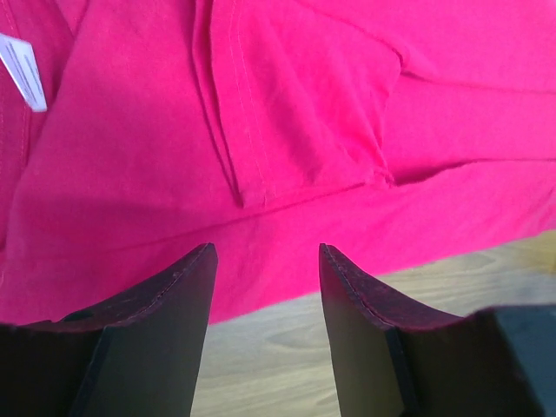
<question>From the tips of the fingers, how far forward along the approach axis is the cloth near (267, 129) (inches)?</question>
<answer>Approx. 3.1 in.</answer>
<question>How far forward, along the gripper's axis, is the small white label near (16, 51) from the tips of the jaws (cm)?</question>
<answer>4.1 cm along the approach axis.</answer>
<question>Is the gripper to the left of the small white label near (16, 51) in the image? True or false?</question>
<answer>False</answer>
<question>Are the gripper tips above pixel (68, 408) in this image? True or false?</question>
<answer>True.</answer>
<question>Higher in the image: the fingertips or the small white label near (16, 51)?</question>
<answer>The small white label near (16, 51) is higher in the image.</answer>
